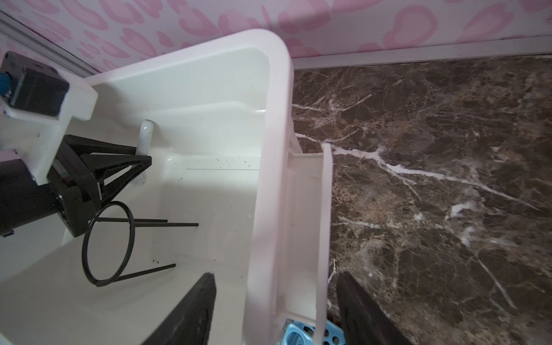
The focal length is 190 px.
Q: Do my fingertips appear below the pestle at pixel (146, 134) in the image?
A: yes
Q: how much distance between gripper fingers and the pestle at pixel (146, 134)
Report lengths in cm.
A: around 24.5 centimetres
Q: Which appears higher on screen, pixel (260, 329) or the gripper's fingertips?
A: the gripper's fingertips
